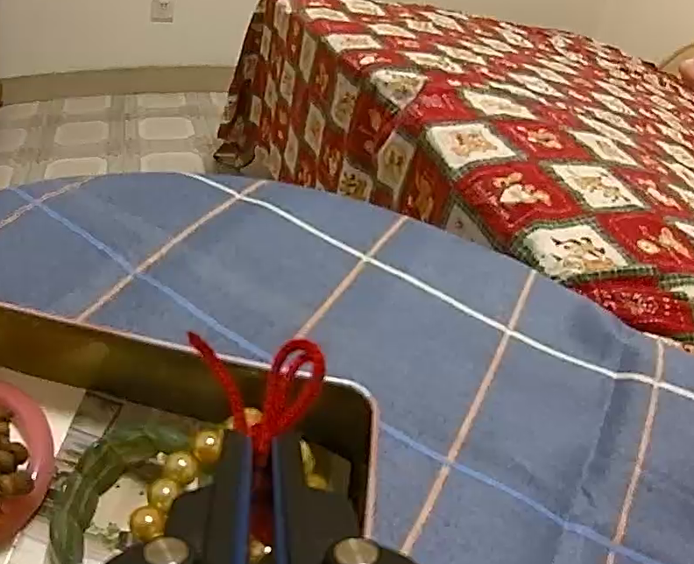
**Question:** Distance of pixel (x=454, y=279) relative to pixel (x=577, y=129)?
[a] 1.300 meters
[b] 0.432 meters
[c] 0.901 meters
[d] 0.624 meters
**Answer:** b

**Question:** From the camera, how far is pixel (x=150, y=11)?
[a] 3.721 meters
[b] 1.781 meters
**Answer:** b

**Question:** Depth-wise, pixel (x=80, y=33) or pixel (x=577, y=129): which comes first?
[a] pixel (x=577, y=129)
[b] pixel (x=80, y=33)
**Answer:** a

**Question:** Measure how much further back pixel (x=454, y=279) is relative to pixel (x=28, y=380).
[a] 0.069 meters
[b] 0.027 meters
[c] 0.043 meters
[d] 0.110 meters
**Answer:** d

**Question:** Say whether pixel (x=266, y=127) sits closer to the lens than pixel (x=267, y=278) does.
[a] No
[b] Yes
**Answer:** a

